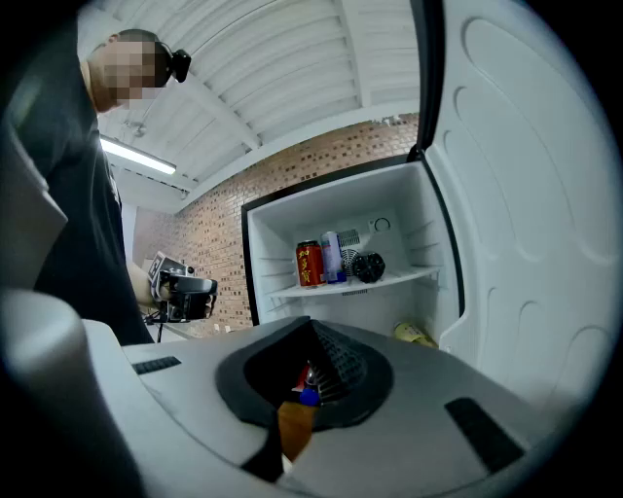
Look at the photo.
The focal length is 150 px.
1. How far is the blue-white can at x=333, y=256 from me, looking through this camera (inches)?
15.2 in
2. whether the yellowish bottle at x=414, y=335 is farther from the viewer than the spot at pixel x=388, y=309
nope
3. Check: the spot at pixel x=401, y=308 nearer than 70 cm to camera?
yep
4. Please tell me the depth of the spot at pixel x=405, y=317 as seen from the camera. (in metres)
0.384 m
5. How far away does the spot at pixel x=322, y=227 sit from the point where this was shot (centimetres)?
47.5 cm
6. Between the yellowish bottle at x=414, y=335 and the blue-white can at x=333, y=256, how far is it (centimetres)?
30.5 cm
